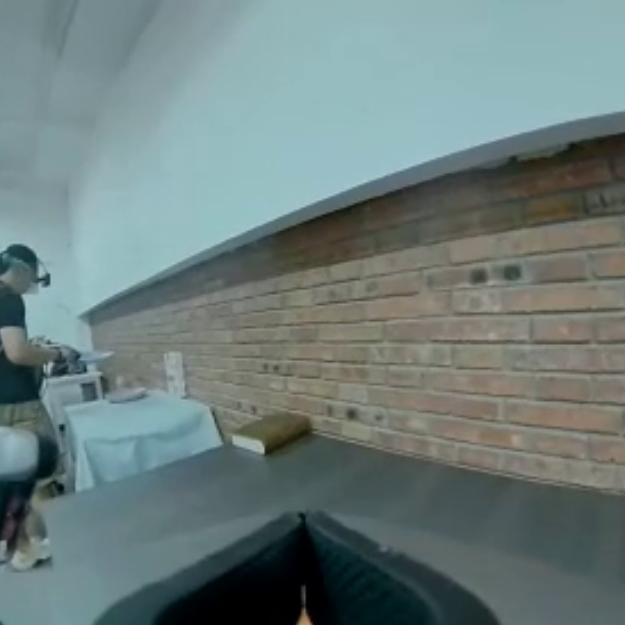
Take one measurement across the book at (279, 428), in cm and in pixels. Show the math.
True span ~ 21.1 cm
Edge pixels: (242, 447), (301, 417)
Span in the image = sqrt((301 - 242)**2 + (447 - 417)**2) = 66 px
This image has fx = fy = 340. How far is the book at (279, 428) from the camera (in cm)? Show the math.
Distance from the camera = focal length * true span / span in the image = 340 * 21.1 / 66 = 108.7 cm
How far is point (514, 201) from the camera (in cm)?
59.5
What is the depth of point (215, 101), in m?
1.07
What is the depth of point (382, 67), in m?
0.61
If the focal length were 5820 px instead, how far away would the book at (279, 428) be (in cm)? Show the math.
Distance from the camera = focal length * true span / span in the image = 5820 * 21.1 / 66 = 1860.6 cm
